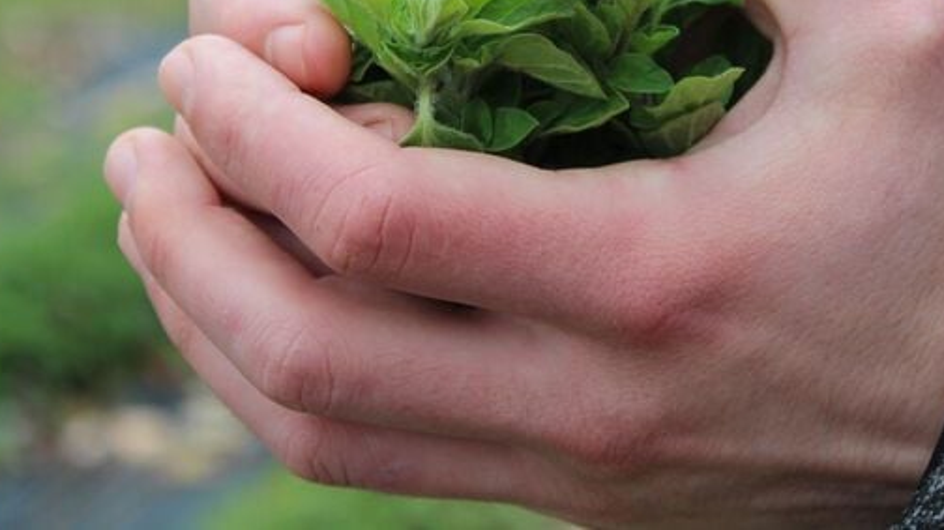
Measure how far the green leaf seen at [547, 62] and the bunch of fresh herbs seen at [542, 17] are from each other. Approximately 0.4 inches
